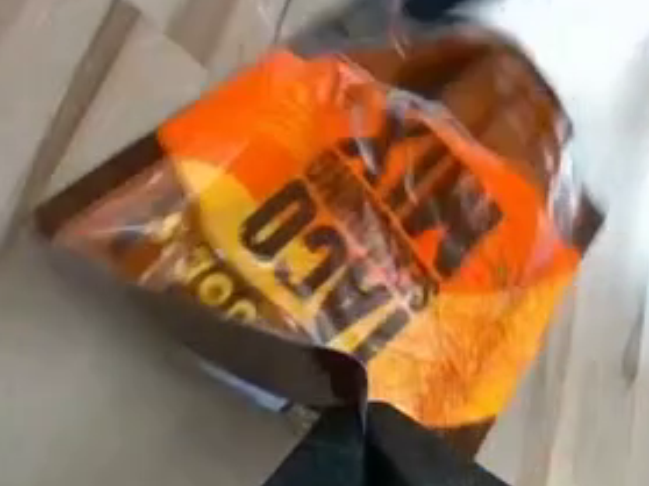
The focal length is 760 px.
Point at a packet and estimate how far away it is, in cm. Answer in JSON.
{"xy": [350, 212], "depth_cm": 12.8}
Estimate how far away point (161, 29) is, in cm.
12.4
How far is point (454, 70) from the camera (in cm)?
14.8
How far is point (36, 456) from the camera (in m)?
0.105
